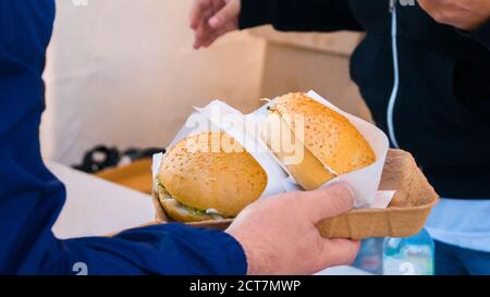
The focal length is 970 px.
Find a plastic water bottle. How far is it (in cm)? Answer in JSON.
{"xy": [408, 255], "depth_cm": 123.3}
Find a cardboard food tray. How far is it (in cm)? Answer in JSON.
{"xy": [372, 220], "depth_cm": 87.2}
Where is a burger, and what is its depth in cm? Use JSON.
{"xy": [208, 178], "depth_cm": 87.9}
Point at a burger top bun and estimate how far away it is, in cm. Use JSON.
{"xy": [321, 140], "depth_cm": 87.1}
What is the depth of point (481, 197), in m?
1.226
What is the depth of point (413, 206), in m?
0.881
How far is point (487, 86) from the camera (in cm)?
106.2
